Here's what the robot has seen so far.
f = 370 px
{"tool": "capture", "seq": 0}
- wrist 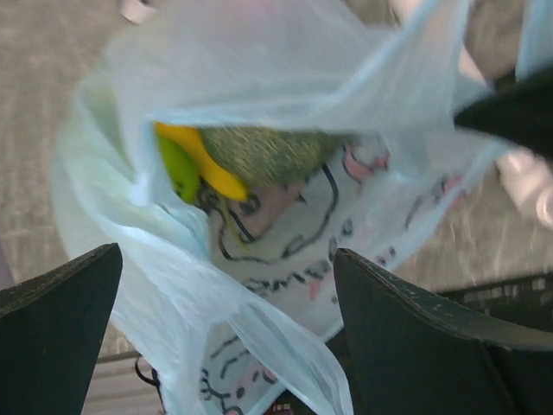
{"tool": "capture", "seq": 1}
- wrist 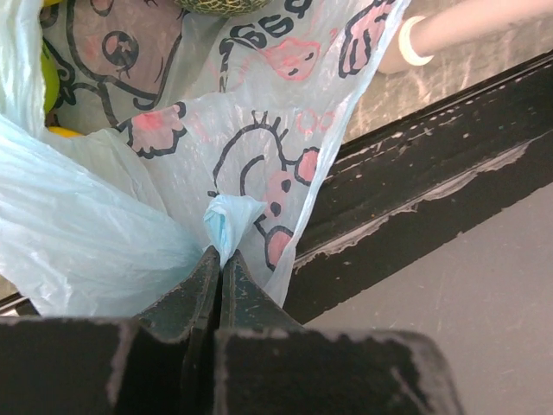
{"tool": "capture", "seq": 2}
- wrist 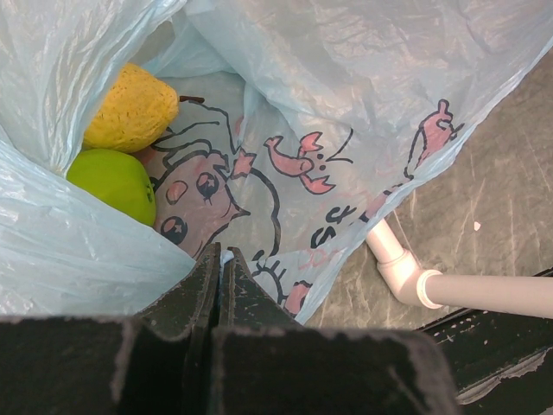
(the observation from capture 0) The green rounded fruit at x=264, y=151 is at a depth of 0.269 m.
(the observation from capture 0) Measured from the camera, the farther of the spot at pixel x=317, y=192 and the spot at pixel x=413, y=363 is the spot at pixel x=317, y=192.
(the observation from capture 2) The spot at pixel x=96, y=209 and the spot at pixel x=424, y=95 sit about 0.232 m from each other.
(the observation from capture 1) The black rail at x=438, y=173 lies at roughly 0.355 m from the camera.
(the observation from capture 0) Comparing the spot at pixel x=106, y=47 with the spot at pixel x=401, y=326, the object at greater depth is the spot at pixel x=106, y=47.
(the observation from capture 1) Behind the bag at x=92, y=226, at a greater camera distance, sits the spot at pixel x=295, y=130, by 0.043 m.
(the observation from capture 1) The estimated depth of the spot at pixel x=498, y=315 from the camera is 0.409 m.
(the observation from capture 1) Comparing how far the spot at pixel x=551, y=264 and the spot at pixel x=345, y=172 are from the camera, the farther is the spot at pixel x=551, y=264.
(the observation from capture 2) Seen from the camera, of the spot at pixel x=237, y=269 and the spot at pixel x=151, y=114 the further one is the spot at pixel x=151, y=114.
